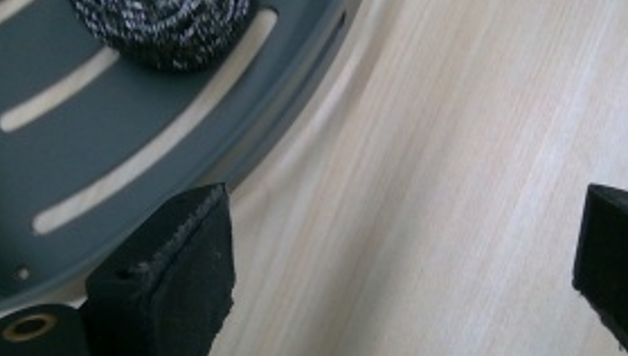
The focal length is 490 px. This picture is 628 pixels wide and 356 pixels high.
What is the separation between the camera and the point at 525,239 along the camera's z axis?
176mm

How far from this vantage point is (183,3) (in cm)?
15.5

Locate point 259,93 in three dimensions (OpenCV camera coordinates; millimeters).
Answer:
(-20, -32, 188)

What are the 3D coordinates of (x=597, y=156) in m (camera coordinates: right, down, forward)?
(0.110, -0.008, 0.180)

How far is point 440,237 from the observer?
17.7 centimetres

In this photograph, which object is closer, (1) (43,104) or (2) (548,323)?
(2) (548,323)

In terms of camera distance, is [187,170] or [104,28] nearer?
[104,28]

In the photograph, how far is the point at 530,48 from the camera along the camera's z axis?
0.188 meters

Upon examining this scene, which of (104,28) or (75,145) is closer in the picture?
(104,28)

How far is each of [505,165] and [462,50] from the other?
0.049m

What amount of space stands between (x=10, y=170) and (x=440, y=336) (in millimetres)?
166

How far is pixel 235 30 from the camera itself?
183 mm

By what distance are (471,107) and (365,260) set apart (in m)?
0.072

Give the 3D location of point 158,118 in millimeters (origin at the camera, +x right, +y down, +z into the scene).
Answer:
(-57, -22, 188)

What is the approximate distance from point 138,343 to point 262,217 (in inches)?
4.45

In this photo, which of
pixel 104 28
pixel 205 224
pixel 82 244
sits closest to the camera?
pixel 205 224

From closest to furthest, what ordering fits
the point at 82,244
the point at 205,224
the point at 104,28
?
the point at 205,224 < the point at 104,28 < the point at 82,244

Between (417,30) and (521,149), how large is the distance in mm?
62

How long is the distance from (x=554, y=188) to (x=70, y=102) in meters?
0.185

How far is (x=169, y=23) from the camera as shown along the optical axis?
156 millimetres

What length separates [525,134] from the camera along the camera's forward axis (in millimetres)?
182

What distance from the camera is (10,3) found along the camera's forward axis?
199 mm

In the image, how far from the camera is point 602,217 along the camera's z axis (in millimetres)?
85
